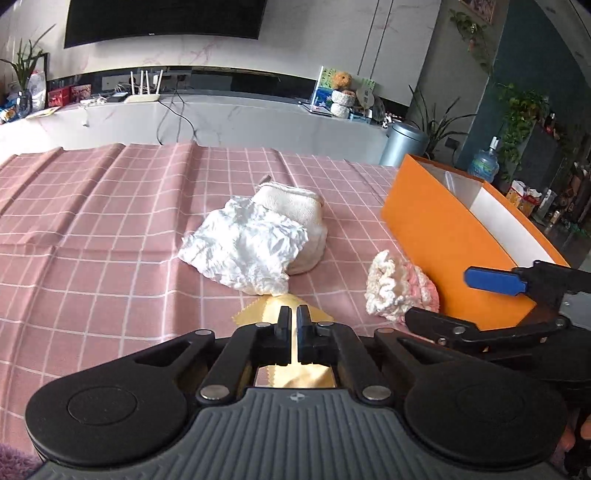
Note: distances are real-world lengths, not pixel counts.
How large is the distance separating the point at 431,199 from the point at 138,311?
367 millimetres

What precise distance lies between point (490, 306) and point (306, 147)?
1.53 metres

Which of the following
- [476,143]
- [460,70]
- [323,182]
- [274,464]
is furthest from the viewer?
[476,143]

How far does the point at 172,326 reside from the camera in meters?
0.22

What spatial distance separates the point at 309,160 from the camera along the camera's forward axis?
58.8 cm

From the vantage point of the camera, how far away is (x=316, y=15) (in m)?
1.25

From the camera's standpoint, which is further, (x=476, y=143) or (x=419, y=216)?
(x=476, y=143)

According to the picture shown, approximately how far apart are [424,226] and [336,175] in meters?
0.25

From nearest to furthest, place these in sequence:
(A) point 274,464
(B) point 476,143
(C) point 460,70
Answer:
1. (A) point 274,464
2. (C) point 460,70
3. (B) point 476,143

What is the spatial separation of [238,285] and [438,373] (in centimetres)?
21.9

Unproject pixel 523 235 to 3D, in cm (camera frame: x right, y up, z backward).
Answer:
(38.6, 1.9, -35.4)

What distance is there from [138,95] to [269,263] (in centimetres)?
158.8

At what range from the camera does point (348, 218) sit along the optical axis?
0.43m

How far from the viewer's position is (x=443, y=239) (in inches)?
12.06

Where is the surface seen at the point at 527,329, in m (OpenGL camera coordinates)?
(0.117, -0.042, -0.099)

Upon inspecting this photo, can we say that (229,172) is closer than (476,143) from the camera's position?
Yes

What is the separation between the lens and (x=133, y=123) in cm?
121.8

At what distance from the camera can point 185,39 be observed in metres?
1.19

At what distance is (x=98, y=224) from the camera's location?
294 mm

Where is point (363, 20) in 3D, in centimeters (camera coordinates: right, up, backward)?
(43.3, 146.5, -130.2)

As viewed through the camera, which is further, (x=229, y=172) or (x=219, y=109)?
(x=219, y=109)

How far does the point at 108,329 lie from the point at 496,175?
3129mm

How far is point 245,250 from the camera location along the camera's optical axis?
0.901 feet
